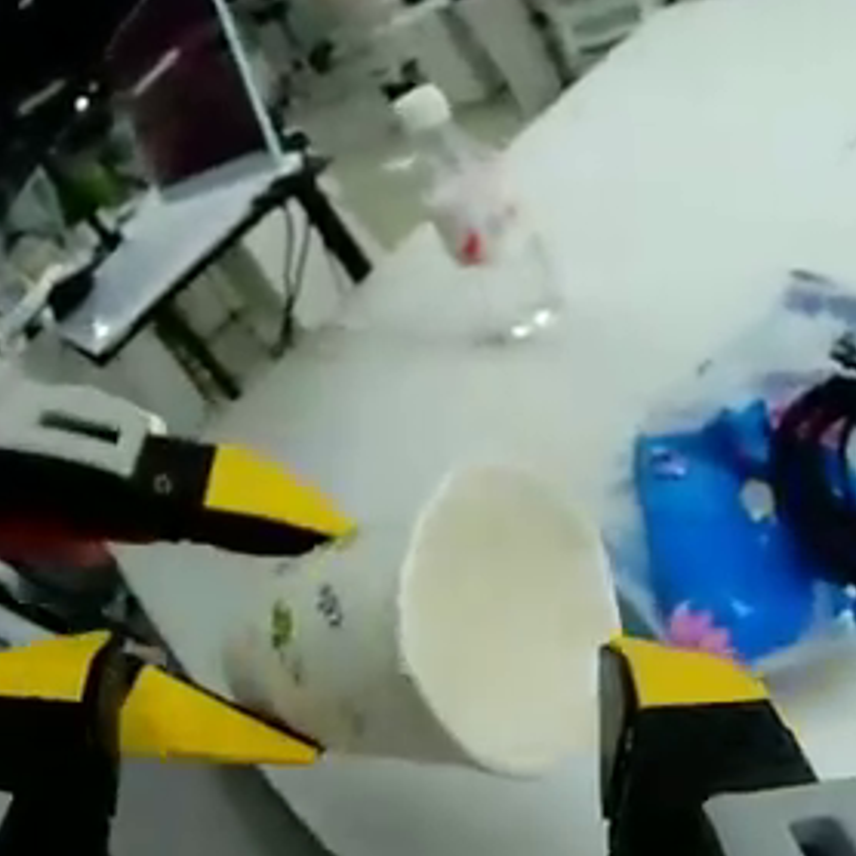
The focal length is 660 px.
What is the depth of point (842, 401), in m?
0.218
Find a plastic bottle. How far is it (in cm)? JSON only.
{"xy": [481, 223], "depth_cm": 39.7}
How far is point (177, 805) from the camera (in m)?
0.268
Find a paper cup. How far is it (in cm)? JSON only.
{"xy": [441, 645], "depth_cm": 10.3}
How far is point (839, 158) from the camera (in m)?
0.380
